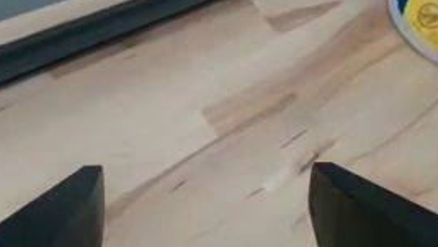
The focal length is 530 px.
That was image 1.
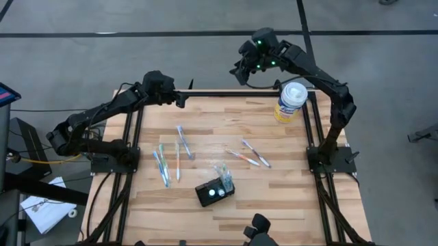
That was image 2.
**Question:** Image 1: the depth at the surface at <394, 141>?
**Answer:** ~46.5 centimeters

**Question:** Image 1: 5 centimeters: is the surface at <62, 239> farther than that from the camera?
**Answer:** yes

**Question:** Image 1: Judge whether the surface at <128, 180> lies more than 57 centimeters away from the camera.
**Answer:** no

